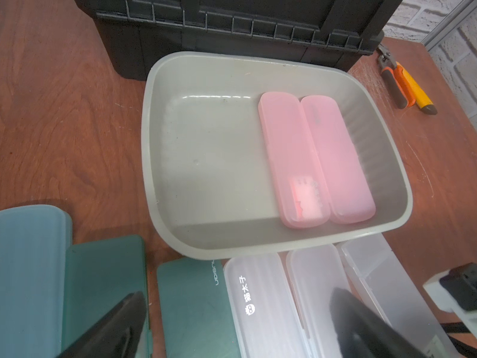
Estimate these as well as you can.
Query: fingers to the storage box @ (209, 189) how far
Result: 18.7cm
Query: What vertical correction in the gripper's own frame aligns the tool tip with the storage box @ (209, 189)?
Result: down by 4.1cm
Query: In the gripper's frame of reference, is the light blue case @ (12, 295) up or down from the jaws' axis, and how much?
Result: down by 7.8cm
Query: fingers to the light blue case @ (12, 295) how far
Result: 22.9cm
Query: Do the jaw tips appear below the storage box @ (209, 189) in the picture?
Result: yes
